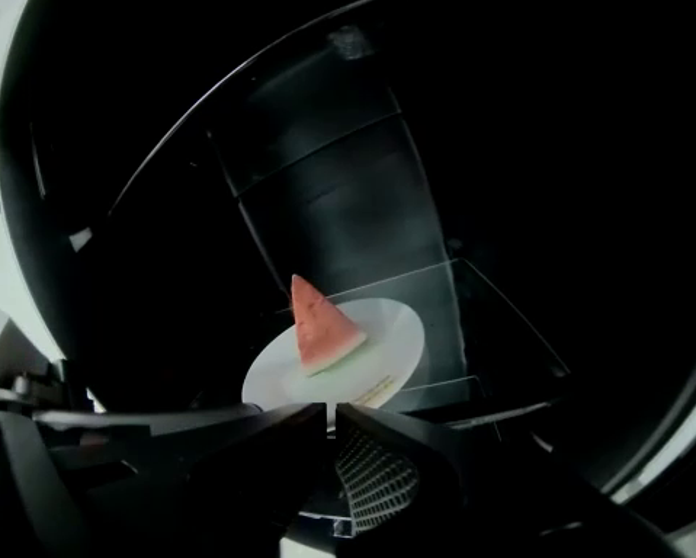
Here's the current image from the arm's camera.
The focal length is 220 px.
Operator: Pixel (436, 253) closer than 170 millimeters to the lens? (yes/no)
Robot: No
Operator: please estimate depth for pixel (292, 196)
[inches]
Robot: I'd estimate 12.8 inches.
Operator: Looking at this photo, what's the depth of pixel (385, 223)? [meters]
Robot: That's 0.320 meters.
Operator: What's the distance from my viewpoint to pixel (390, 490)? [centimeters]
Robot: I'd say 6.3 centimeters.
